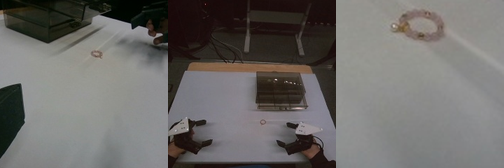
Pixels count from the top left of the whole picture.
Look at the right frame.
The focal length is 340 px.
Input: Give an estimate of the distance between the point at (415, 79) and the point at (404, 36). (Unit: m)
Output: 0.034 m
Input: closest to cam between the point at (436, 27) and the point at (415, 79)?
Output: The point at (415, 79)
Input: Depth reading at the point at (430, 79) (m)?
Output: 0.178 m
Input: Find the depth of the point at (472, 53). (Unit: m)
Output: 0.192 m
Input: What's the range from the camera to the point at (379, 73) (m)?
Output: 0.179 m
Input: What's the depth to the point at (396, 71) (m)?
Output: 0.180 m
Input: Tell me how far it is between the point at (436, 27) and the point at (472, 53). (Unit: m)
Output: 0.028 m
